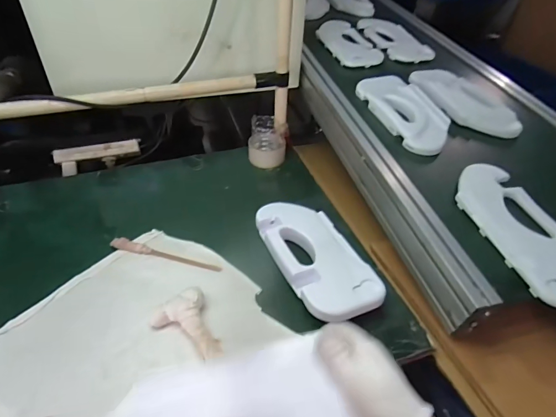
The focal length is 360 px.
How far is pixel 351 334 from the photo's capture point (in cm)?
37.5

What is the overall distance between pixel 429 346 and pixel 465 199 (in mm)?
237

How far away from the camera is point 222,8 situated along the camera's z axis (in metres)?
0.732

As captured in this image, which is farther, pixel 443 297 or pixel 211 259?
pixel 211 259

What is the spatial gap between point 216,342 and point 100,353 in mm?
165

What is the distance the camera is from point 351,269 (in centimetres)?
56.3

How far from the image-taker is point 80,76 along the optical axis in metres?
0.773

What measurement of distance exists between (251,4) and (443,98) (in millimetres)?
454

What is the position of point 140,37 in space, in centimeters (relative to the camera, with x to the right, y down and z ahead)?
(-30.7, -38.2, 79.8)

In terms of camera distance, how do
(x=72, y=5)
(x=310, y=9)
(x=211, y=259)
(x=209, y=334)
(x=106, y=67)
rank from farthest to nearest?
(x=310, y=9)
(x=106, y=67)
(x=72, y=5)
(x=211, y=259)
(x=209, y=334)

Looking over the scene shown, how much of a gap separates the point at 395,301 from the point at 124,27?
2.525ft

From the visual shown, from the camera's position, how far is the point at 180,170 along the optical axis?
81.7cm

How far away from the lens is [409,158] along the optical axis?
0.694 m

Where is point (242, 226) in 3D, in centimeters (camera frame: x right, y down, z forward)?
(-6.8, 3.4, 68.8)

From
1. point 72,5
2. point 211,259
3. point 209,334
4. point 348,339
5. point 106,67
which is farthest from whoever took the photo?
point 106,67

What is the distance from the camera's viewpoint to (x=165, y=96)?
71.9 cm

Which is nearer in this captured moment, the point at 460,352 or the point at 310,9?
the point at 460,352

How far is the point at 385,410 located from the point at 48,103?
711 millimetres

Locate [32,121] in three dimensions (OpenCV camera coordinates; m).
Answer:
(-0.696, -0.245, 0.999)

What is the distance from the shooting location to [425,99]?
780 mm

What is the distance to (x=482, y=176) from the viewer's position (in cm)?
61.7

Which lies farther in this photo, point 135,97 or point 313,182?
point 313,182

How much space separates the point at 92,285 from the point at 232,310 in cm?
23.2
